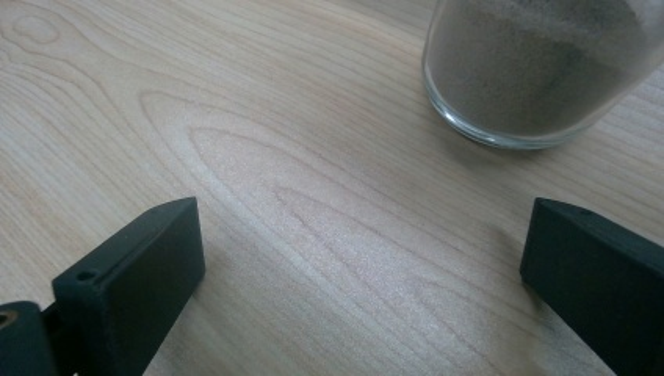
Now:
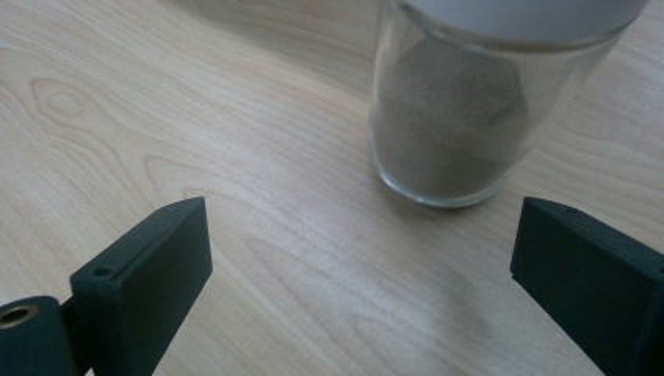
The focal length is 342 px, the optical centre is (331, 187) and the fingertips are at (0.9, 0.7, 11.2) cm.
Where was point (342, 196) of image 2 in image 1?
[388, 139]
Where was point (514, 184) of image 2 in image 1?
[598, 129]
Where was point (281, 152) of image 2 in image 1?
[309, 88]
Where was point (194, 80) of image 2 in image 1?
[198, 5]
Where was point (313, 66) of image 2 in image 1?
out of view
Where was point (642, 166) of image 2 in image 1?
out of view
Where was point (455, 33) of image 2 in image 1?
out of view
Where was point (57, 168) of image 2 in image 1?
[26, 102]
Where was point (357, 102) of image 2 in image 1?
[399, 34]
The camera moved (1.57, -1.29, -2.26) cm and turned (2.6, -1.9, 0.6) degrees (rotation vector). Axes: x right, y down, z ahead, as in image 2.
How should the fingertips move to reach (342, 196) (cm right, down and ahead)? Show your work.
Match in image 1: (388, 139)
Lens distortion: small
Without the rotation = (388, 139) rotated by (-2.6, 1.9, -0.6) degrees = (399, 154)
Shift in x = 399 − 342 = 57 px
Pixels from centre = 399 − 331 = 68 px
Depth = (focal length × move right − pixels from centre × move ahead) ÷ shift = (342 × 1.57 − 68 × (-2.26)) ÷ 57 = (536.94 − (-153.68)) ÷ 57 = 690.62 ÷ 57 = 12.1 cm
Right of the camera = (x − centre x) × depth ÷ focal length = (342 − 331) × 12.1 ÷ 342 = 0.4 cm
Down from the camera = (y − centre y) × depth ÷ focal length = (196 − 187) × 12.1 ÷ 342 = 0.3 cm
From the fingertips = (right, down, depth) − fingertips = (0.4, 0.3, 12.1) − (0.9, 0.7, 11.2) = (-0.5, -0.4, 0.9) cm
Is that point where the fingertips would close? maybe
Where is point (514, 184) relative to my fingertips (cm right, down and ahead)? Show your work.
Match in image 1: (598, 129)
Lens distortion: small
Without the rotation = (598, 129) rotated by (-2.6, 1.9, -0.6) degrees = (614, 141)
Shift in x = 614 − 514 = 100 px
Pixels from centre = 614 − 331 = 283 px
Depth = (focal length × move right − pixels from centre × move ahead) ÷ shift = (342 × 1.57 − 283 × (-2.26)) ÷ 100 = (536.94 − (-639.58)) ÷ 100 = 1176.52 ÷ 100 = 11.8 cm
Right of the camera = (x − centre x) × depth ÷ focal length = (514 − 331) × 11.8 ÷ 342 = 6.3 cm
Down from the camera = (y − centre y) × depth ÷ focal length = (184 − 187) × 11.8 ÷ 342 = -0.1 cm
From the fingertips = (right, down, depth) − fingertips = (6.3, -0.1, 11.8) − (0.9, 0.7, 11.2) = (5.4, -0.8, 0.6) cm
Is that point where the fingertips would close? no
